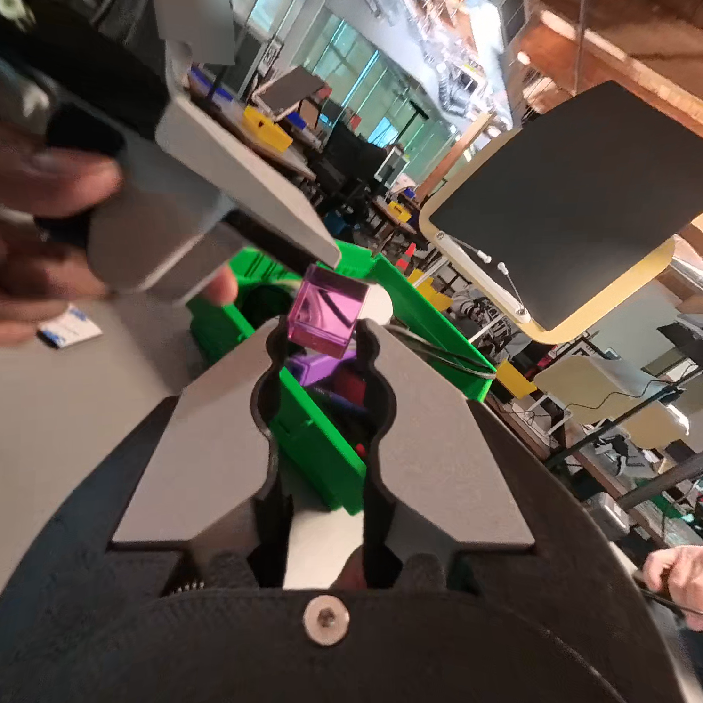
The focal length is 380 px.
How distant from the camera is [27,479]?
15.6 cm

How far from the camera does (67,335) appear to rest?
215 mm

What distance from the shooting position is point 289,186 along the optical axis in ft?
0.412

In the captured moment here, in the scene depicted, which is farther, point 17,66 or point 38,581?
point 17,66

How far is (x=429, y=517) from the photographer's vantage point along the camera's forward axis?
69mm

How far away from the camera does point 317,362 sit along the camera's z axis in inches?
11.62

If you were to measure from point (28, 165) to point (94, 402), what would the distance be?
14.4 centimetres

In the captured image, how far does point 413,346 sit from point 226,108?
2.632m

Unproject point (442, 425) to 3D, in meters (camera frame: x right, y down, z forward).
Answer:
(0.021, 0.018, 0.090)

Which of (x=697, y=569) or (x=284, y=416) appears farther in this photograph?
(x=697, y=569)

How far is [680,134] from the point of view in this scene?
0.661 metres

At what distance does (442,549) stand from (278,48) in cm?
415.5

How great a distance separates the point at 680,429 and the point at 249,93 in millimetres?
3832

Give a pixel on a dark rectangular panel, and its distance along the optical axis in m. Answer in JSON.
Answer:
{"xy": [585, 200], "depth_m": 0.634}

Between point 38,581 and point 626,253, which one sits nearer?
point 38,581

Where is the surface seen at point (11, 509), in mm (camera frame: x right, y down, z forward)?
(-140, 65, 145)

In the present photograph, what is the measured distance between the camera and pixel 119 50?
95 mm

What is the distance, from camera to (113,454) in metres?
0.075
